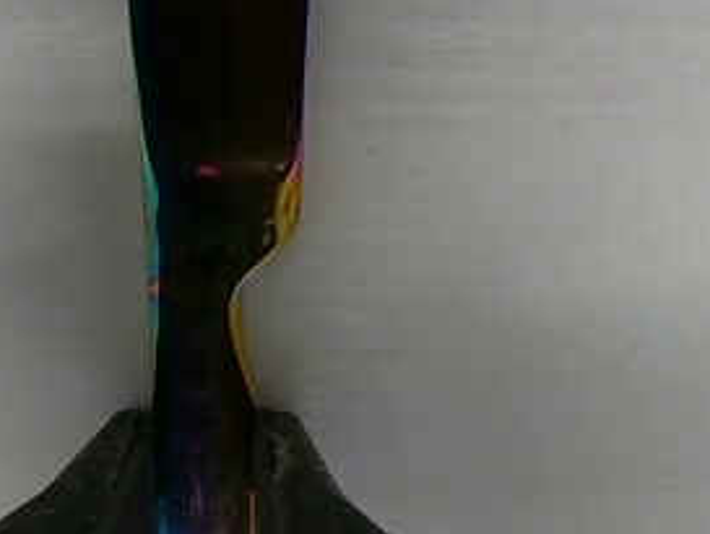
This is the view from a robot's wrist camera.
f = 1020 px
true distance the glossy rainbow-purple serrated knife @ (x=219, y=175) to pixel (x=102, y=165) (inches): 0.6
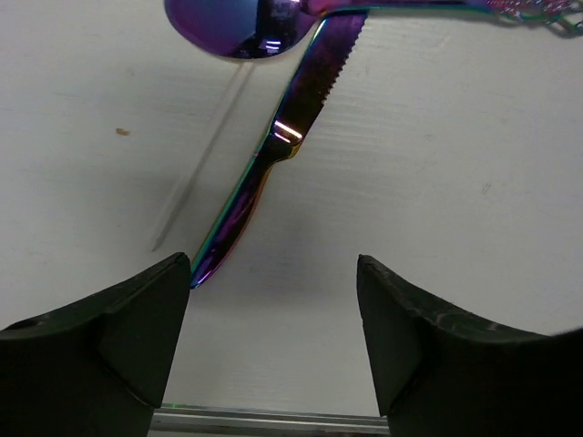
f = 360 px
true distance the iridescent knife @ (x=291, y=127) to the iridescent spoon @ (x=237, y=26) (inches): 2.0
